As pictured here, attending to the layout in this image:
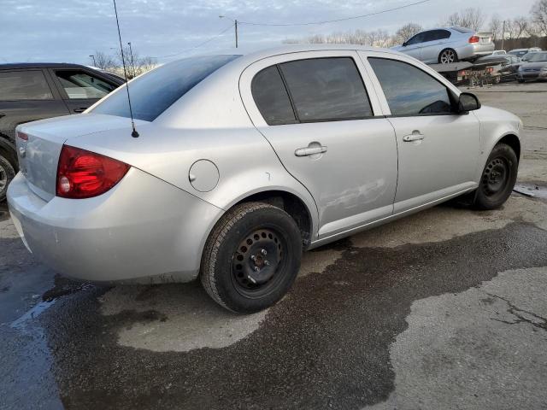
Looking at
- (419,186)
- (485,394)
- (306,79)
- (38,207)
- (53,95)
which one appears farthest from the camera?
(53,95)

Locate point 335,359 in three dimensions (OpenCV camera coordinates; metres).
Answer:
(0.33, 0.83, 2.34)

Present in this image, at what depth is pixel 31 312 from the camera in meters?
2.98

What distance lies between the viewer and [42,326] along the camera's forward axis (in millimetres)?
2789

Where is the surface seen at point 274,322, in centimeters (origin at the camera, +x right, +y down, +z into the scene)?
(1, 74, 272)

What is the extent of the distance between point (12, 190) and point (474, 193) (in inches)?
161

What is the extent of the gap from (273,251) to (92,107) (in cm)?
192

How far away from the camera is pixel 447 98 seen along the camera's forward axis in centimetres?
388

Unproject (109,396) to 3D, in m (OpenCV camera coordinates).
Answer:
(-0.81, 0.95, 2.14)

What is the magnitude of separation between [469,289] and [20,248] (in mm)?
3918

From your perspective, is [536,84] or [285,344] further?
[536,84]

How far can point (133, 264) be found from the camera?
2348mm

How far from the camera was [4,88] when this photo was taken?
5.61 meters

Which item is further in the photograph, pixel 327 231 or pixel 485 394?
pixel 327 231

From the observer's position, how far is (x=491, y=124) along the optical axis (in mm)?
4191

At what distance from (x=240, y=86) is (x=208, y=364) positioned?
1630mm

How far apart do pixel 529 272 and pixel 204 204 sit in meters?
2.50

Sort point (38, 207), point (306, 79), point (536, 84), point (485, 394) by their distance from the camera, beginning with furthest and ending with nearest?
1. point (536, 84)
2. point (306, 79)
3. point (38, 207)
4. point (485, 394)

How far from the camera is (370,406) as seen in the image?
2002 mm

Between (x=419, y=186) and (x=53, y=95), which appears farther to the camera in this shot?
(x=53, y=95)

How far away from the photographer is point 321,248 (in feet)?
12.7

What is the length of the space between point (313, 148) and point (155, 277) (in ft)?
4.14

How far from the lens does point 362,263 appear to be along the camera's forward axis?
3504mm
